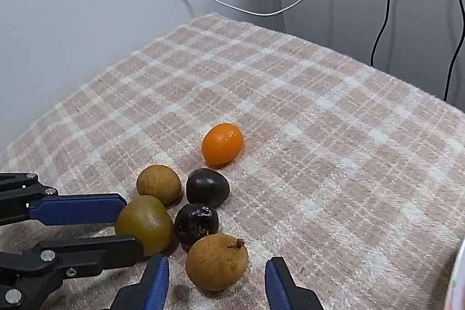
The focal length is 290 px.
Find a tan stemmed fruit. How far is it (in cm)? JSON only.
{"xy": [215, 263], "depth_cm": 12.6}
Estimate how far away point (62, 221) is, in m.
0.15
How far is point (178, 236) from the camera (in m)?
0.15
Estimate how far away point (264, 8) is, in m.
0.44
